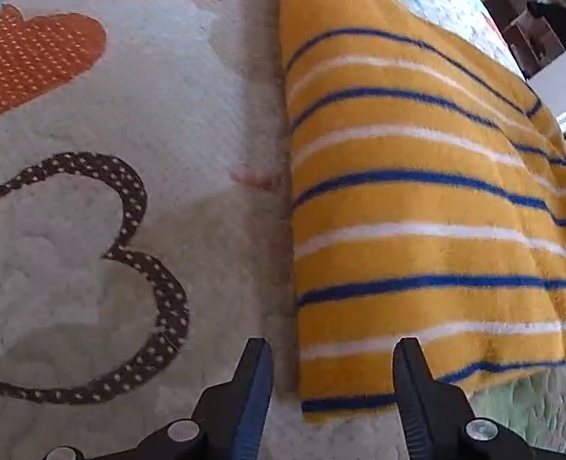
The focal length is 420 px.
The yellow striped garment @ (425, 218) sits 16.6 cm from the camera.
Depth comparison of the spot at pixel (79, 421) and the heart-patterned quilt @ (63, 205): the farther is the heart-patterned quilt @ (63, 205).
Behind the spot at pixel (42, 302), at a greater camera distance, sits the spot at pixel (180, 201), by 4.3 cm.
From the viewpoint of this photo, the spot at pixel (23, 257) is 14.0 cm away.
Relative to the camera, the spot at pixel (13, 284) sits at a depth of 13.5 cm.
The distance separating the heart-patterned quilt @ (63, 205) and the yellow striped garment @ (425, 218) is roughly 14.9 cm.
